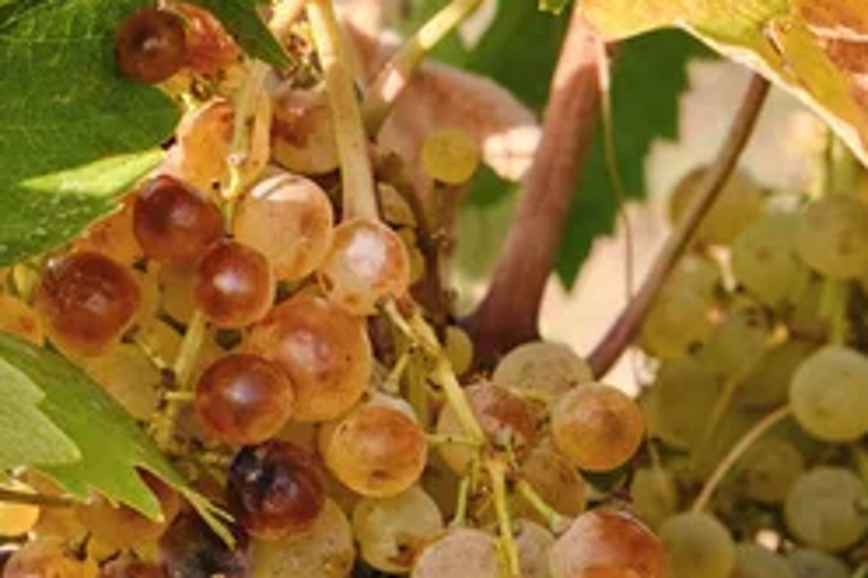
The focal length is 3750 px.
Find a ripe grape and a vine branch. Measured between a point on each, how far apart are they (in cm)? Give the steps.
Ripe grape: at (316, 355), depth ≈ 48.9 cm
Vine branch: at (684, 229), depth ≈ 61.4 cm
Gap in the image plane ≈ 6.8 cm
Depth gap = 61.4 - 48.9 = 12.5 cm
Straight-line distance = √(gap in the image plane² + depth gap²) = √(6.8² + 12.5²) = 14.2 cm
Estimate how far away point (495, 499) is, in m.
0.492
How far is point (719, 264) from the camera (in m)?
0.646
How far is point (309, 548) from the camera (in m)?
0.493
